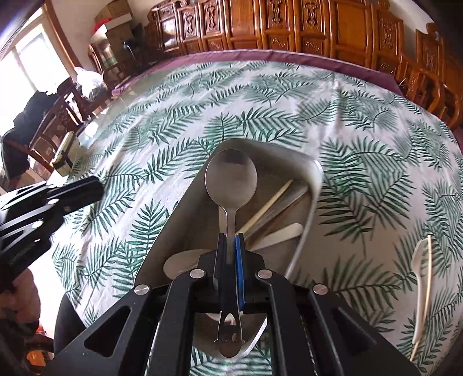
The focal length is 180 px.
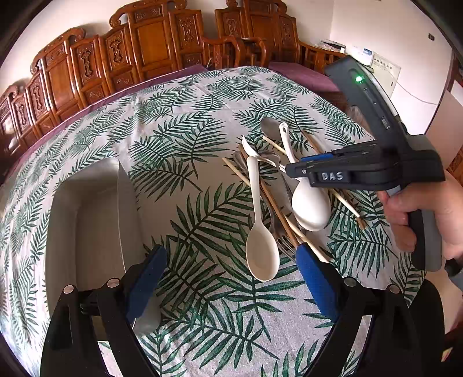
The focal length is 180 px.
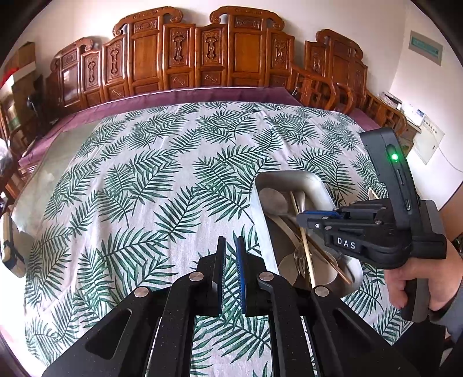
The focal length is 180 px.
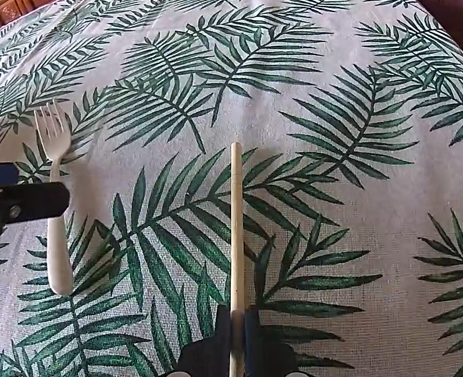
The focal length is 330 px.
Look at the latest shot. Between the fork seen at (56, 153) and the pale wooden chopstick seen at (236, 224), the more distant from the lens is the fork.
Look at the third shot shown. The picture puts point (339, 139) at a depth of 492 mm.
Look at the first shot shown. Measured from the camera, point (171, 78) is 531 mm away.
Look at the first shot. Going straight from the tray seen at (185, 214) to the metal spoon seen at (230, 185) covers 69 mm.
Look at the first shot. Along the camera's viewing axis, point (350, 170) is 211 mm out.
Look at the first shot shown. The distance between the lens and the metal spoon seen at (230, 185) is 142 mm.
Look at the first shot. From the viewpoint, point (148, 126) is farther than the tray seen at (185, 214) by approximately 186 mm.
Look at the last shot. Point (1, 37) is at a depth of 526 mm.
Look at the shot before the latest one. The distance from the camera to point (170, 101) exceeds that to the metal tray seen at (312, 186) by 560 mm.
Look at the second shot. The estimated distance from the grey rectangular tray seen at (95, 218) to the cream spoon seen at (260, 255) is 223 mm.
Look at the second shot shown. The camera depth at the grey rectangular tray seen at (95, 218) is 196 mm.
